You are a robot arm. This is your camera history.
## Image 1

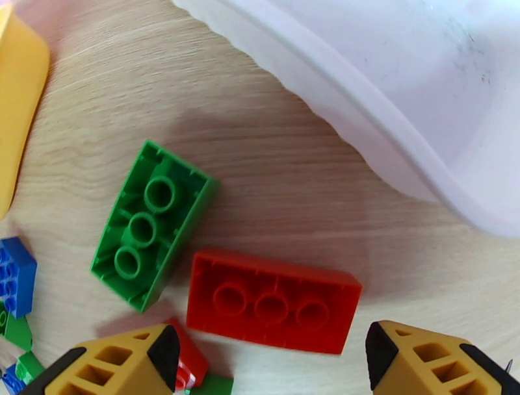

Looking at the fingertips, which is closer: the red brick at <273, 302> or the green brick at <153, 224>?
Go with the red brick.

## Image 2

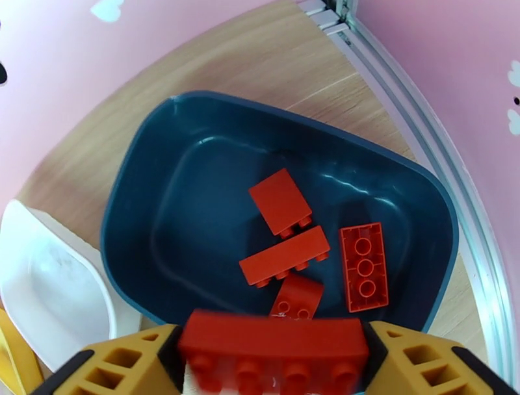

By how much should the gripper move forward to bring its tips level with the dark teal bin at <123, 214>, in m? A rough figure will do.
0.11 meters ahead.

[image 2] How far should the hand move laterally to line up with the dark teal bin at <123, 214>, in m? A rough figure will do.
It comes to 0.12 meters left.

